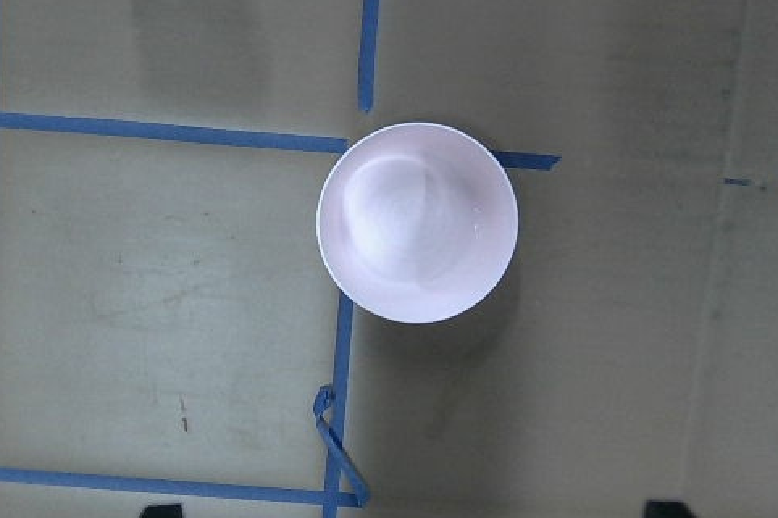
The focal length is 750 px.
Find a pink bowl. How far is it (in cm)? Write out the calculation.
Position in the image: (415, 223)
Edge pixels: (317, 223), (518, 223)
Size in pixels = 518 − 317 = 201 px
Actual size ≈ 12.0 cm
Depth = focal length × actual size ÷ size in pixels = 750 × 12.0 ÷ 201 = 44.8 cm
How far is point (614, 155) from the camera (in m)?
0.481
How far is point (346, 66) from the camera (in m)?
0.473
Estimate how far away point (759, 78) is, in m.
0.475
